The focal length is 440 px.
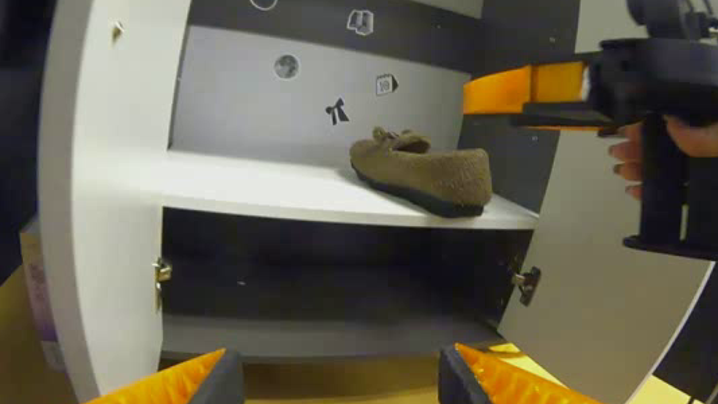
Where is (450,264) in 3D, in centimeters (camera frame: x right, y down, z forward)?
(15.4, 12.2, 71.0)

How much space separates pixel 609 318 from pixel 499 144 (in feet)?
1.18

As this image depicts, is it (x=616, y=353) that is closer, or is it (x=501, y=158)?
(x=616, y=353)

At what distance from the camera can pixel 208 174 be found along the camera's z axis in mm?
484

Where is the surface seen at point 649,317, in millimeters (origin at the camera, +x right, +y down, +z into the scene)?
(293, 142, 351)

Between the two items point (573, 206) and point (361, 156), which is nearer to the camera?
point (573, 206)

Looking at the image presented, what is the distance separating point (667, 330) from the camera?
326 mm

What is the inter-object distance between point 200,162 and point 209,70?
0.18m

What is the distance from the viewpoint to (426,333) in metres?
0.54

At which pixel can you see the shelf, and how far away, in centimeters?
(278,187), 48.3 centimeters

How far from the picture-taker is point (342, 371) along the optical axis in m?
0.61

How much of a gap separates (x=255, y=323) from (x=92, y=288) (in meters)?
0.36

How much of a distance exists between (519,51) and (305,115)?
36.4 centimetres

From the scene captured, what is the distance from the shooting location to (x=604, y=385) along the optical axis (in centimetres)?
38.0

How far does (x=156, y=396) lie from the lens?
108 mm

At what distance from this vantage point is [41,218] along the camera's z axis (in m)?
0.13

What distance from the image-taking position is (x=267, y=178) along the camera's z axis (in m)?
0.52

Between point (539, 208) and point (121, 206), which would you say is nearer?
point (121, 206)
